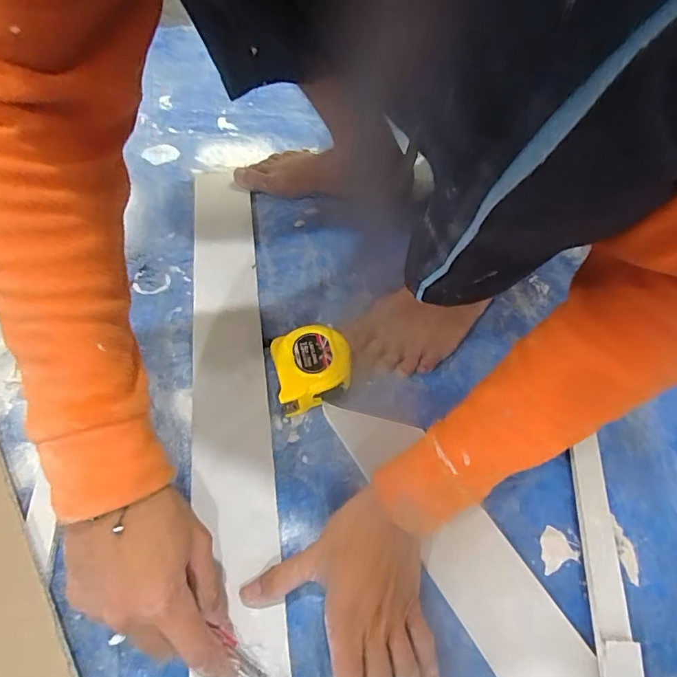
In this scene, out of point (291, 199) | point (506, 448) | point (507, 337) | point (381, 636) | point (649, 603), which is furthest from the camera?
point (291, 199)

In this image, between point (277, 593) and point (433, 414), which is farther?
point (433, 414)

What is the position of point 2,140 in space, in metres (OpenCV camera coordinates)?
(-0.193, -0.113, 0.274)

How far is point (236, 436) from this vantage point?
0.426 meters

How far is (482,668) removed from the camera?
325 mm

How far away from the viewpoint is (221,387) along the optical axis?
455 mm

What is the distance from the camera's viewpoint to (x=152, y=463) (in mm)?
303

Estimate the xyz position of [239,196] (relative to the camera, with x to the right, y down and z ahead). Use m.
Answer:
(-0.134, -0.191, 0.631)

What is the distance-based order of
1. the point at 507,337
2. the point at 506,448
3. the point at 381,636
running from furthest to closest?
the point at 507,337, the point at 381,636, the point at 506,448

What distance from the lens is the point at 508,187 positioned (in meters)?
0.150

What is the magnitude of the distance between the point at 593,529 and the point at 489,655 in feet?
0.453

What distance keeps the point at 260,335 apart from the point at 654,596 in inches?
17.05

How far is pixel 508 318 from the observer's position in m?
0.523

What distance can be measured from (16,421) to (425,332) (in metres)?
0.414

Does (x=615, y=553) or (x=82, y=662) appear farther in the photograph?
(x=615, y=553)

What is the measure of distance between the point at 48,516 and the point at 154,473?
0.158 m

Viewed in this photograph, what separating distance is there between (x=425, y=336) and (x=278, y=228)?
10.03 inches

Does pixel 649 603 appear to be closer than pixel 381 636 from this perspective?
No

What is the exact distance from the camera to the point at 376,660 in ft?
0.995

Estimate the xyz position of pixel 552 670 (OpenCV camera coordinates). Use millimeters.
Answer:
(160, 249, 318)

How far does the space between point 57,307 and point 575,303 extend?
315 millimetres

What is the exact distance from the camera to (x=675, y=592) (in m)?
0.356

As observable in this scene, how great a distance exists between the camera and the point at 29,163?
0.280 metres
